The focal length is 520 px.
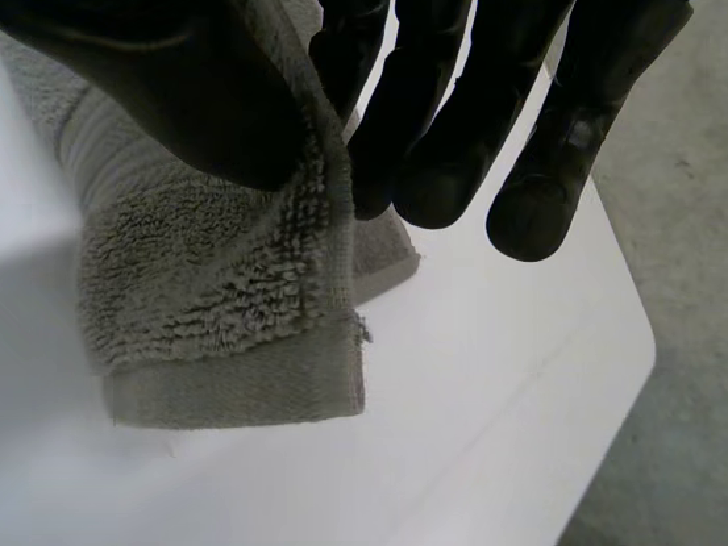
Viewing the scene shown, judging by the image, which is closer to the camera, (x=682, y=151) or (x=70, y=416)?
(x=70, y=416)

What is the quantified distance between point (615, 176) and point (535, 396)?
36.6cm

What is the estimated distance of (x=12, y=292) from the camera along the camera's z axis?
22.5 centimetres

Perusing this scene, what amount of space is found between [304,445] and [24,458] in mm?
146

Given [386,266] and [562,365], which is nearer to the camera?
[386,266]

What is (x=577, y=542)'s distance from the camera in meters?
0.93

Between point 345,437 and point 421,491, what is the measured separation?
0.08 metres

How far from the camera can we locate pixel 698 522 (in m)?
0.77

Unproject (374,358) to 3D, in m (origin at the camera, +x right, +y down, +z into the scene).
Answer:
(0.007, 0.059, 0.358)

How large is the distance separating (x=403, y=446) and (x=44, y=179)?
0.27 meters

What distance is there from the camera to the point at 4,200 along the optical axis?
227mm

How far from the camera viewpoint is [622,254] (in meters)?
0.71

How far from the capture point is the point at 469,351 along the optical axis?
0.43 metres

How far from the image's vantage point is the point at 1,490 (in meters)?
0.22

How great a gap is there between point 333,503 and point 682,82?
612mm

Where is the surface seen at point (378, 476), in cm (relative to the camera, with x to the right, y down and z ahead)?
(1.0, 13.7, 35.0)

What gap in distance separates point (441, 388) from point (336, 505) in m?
0.12

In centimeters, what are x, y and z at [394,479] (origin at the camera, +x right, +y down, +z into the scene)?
(2.1, 14.2, 35.9)

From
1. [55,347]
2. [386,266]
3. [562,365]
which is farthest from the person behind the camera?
[562,365]

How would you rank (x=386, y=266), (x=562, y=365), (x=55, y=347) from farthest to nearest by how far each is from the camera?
1. (x=562, y=365)
2. (x=386, y=266)
3. (x=55, y=347)

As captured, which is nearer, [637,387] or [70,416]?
[70,416]

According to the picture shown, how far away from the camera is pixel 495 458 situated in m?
0.43

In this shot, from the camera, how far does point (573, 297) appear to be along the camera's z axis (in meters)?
0.58
